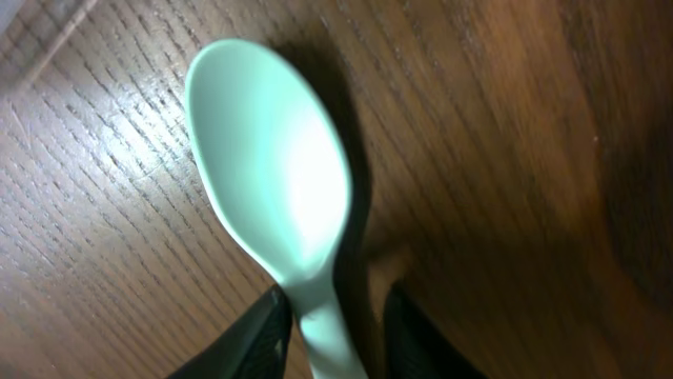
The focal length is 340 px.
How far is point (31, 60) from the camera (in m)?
0.083
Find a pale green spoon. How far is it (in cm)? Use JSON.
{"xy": [269, 154], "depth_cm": 8.1}
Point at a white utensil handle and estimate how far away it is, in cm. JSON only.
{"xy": [334, 362], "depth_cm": 9.6}
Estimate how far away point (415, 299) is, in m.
0.095
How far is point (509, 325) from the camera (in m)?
0.094
